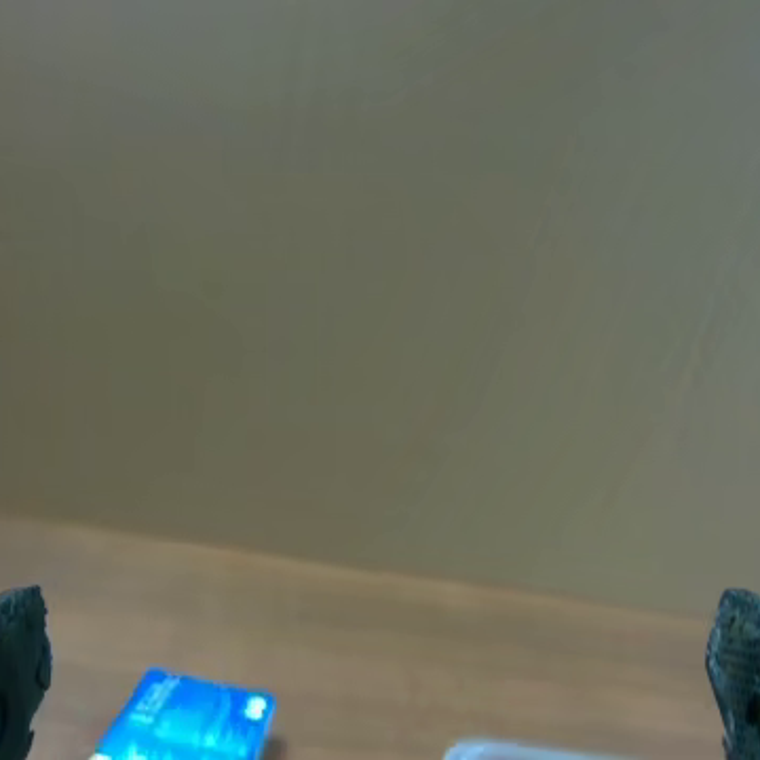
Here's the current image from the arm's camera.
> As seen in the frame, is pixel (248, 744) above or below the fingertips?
In the frame, pixel (248, 744) is below the fingertips.
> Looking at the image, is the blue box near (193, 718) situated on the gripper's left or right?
Easy: left.
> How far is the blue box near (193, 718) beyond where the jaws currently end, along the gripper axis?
Around 19.9cm to go.
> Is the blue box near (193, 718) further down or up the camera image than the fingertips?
In the camera image, the blue box near (193, 718) appears further down.
